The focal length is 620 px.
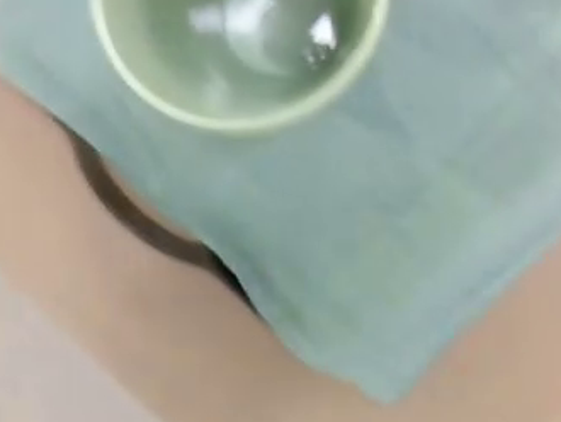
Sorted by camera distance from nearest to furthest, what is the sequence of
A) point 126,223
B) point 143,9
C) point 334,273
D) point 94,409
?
1. point 143,9
2. point 126,223
3. point 334,273
4. point 94,409

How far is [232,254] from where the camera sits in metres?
0.349

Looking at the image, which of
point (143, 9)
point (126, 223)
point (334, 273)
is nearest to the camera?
point (143, 9)

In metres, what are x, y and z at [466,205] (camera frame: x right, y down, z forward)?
(0.104, -0.005, 0.335)

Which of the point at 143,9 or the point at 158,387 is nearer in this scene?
the point at 143,9

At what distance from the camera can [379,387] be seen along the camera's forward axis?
1.238 feet

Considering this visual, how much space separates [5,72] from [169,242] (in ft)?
0.452

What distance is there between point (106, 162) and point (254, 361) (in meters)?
0.153

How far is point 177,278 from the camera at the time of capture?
1.213 ft

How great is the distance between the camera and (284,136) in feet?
1.120

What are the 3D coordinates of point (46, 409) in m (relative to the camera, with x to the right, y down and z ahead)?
(-0.575, 0.484, 1.394)

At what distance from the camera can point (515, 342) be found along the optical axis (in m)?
0.364

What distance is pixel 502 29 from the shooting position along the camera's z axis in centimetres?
31.7

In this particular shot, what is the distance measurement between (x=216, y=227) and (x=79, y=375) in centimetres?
116.3

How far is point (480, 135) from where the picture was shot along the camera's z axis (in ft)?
1.087

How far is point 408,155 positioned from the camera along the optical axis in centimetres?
33.8

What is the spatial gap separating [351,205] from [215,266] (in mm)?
84

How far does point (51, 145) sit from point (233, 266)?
0.133 meters

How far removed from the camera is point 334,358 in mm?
364

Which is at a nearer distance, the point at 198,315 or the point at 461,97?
the point at 461,97

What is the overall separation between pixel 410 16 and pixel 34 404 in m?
1.393

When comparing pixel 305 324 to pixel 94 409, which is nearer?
pixel 305 324

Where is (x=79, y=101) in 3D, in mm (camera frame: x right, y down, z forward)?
(-113, -64, 336)
